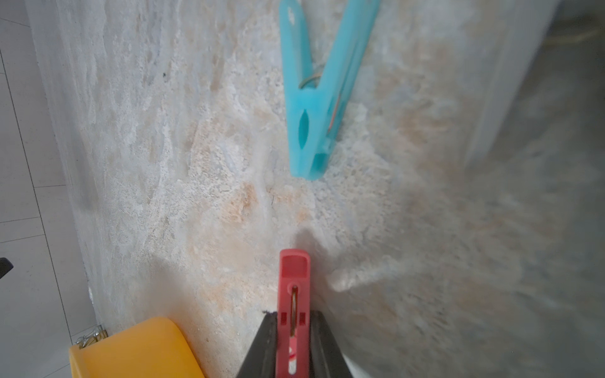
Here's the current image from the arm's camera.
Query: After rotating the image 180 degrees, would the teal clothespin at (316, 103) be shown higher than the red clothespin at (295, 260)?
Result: no
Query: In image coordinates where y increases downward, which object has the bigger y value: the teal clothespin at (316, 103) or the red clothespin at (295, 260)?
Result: the red clothespin
